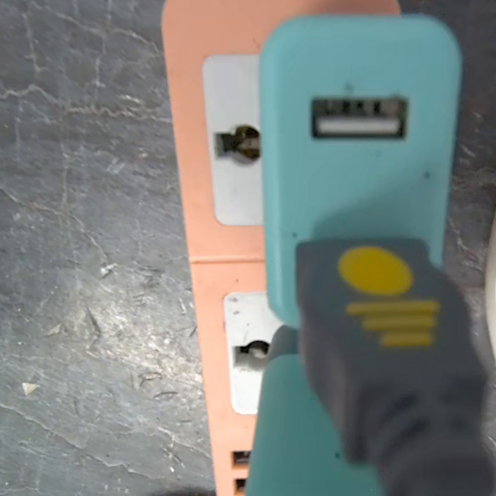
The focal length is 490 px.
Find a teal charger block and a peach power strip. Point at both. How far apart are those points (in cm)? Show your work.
Teal charger block: at (356, 173), depth ≈ 6.5 cm
Peach power strip: at (225, 7), depth ≈ 9.7 cm
Gap in the image plane ≈ 4.5 cm
Depth gap = 9.7 - 6.5 = 3.2 cm
Total distance = sqrt(gap in the image plane^2 + depth gap^2) = sqrt(4.5^2 + 3.2^2) = 5.5 cm
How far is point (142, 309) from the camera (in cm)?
15.5
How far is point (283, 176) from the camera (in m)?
0.065
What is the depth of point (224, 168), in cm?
10.9
